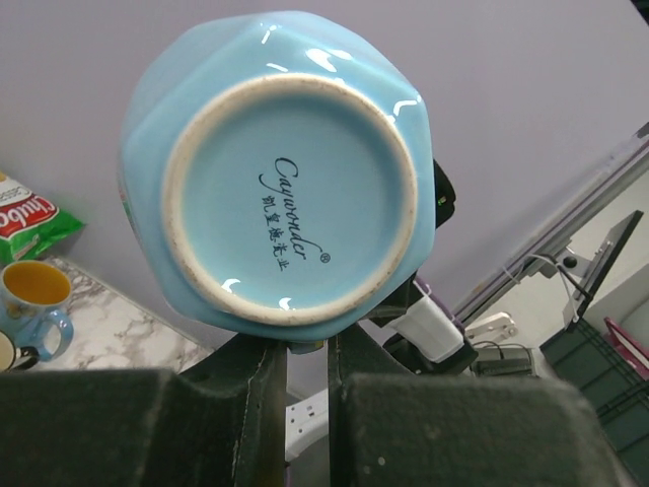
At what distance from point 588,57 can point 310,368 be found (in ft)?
2.61

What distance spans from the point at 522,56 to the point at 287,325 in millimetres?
718

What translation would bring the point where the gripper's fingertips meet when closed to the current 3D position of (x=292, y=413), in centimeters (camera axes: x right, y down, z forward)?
(-4.5, 22.4, 43.3)

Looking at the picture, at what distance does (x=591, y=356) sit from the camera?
2.40 m

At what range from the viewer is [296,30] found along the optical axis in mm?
72

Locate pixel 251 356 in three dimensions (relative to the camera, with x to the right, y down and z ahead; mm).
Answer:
(-16, 23, 85)

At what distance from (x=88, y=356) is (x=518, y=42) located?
2.817 feet

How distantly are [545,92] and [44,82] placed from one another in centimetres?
85.3

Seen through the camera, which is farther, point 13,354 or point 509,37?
point 509,37

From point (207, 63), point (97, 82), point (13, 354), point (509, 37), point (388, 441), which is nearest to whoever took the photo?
point (388, 441)

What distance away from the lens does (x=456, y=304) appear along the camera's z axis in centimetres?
83.1

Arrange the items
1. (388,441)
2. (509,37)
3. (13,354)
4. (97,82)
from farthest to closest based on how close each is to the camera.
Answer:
(97,82) → (509,37) → (13,354) → (388,441)

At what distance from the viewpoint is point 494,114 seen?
0.67 m

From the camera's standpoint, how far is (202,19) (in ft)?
2.06

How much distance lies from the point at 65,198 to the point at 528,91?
0.86m

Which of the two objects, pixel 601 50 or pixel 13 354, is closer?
pixel 13 354

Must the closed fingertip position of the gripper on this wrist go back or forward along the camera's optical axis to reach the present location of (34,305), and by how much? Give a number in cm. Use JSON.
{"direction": "forward", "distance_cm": 36.7}

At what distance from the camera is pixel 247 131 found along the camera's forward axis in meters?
0.07

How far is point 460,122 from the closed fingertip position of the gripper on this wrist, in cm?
62.7

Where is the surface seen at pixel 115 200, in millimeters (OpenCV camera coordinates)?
(-410, -93, 761)

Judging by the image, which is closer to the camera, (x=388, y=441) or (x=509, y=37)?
(x=388, y=441)

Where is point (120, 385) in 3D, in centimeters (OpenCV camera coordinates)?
(-1.8, 1.2, 3.3)

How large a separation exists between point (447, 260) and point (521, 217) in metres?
0.16

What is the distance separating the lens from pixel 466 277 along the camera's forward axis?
806 millimetres

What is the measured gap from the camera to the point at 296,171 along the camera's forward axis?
0.08m

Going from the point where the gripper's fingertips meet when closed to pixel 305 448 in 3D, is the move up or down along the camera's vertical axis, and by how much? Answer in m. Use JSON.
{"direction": "down", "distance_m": 0.273}

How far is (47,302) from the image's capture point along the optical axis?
0.57 meters
